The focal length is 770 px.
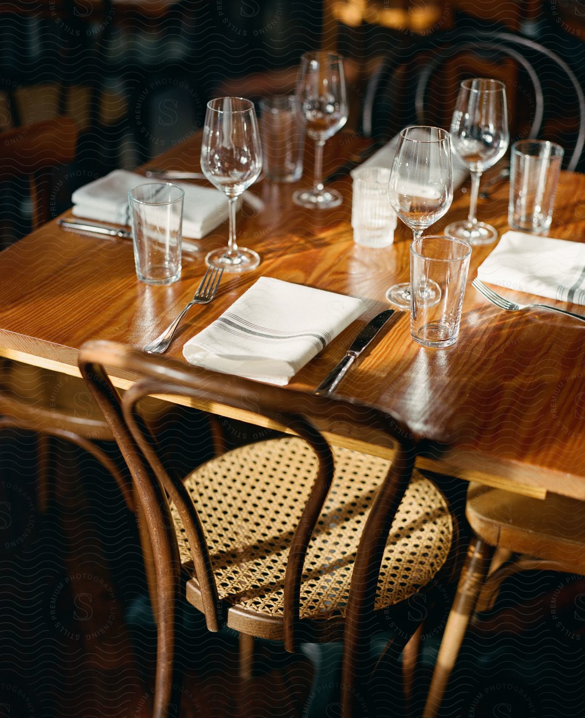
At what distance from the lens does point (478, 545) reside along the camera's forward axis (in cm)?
102

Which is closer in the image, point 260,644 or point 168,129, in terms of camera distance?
point 260,644

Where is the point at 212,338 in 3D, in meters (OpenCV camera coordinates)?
(-0.09, -0.02, 0.91)

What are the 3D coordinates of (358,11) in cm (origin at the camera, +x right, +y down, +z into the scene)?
(25, -133, 296)

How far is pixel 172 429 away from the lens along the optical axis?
1.62m

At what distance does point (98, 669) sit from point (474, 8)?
8.33 feet

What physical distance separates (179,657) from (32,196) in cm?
92

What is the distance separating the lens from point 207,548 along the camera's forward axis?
923 mm

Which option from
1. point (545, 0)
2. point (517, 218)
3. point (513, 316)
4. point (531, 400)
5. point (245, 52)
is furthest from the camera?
point (245, 52)

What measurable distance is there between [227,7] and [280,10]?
27cm

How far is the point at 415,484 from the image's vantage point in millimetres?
1132

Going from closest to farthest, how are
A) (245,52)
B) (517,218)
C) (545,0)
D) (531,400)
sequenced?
1. (531,400)
2. (517,218)
3. (545,0)
4. (245,52)

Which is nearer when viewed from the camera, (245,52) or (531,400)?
(531,400)

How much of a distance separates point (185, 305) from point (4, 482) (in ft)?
2.78

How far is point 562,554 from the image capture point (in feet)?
3.22

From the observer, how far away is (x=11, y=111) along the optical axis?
1.58m

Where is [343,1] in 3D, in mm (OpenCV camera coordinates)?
(196, -1374, 2973)

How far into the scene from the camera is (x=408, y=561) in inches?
39.9

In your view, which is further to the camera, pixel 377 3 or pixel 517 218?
pixel 377 3

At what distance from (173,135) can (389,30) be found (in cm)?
94

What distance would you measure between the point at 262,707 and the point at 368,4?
256 cm

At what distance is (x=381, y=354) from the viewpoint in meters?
0.92

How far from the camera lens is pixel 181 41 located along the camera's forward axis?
10.8ft
